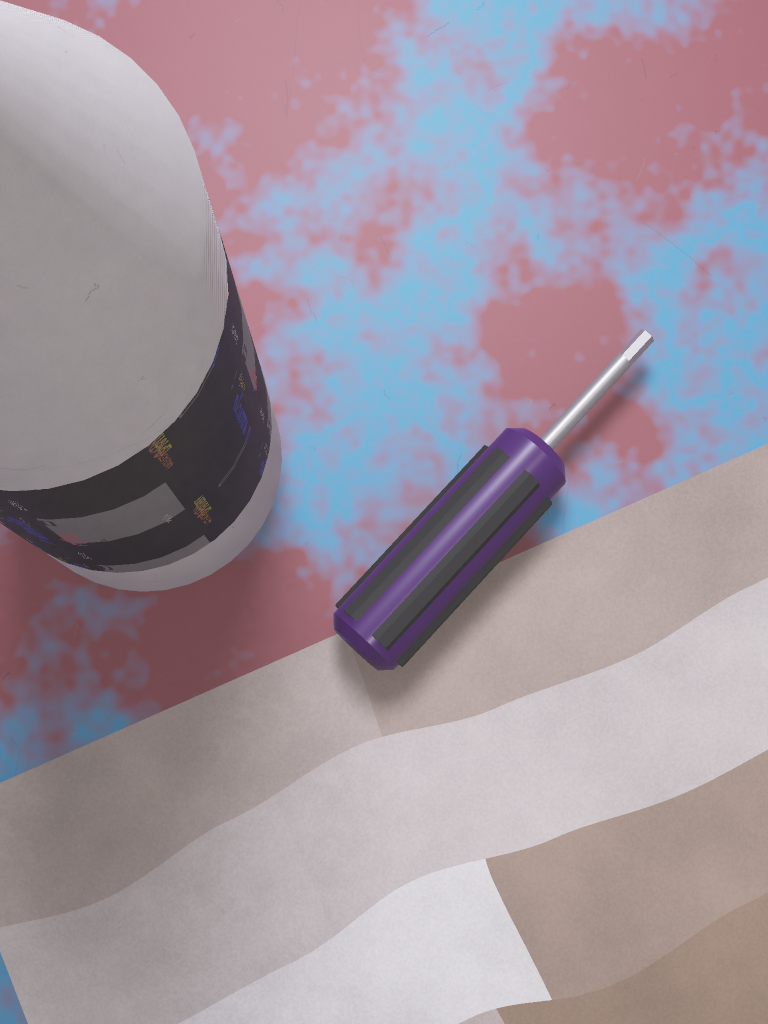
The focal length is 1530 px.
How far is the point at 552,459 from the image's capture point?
41.1 centimetres

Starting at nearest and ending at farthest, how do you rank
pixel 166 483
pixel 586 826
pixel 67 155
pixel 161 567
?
pixel 67 155 → pixel 166 483 → pixel 161 567 → pixel 586 826

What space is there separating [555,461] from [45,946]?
18.9cm

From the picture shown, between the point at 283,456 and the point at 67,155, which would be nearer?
the point at 67,155

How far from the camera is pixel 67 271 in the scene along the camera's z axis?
0.730 feet

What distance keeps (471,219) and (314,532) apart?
103 mm

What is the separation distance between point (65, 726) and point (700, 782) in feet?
0.572

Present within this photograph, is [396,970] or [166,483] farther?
[396,970]

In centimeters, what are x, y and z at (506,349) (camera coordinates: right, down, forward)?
(3.5, -4.7, 43.9)

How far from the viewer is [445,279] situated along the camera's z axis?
442 millimetres

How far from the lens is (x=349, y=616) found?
15.91 inches

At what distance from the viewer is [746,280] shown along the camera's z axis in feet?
1.451

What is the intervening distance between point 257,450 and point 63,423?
0.129 meters

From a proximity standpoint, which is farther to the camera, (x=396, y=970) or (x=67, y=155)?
(x=396, y=970)

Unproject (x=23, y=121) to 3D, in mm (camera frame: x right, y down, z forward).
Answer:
(-49, -53, 206)

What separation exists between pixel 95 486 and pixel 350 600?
0.436 feet

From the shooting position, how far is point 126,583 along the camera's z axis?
410 mm

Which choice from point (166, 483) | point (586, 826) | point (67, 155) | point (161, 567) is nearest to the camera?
point (67, 155)

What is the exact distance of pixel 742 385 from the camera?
0.437 m

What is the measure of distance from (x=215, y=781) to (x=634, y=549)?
133mm

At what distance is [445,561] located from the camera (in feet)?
1.326

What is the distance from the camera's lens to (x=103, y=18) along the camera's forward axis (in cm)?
45.7

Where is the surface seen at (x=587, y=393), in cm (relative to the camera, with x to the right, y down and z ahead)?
(5.6, -3.3, 42.1)
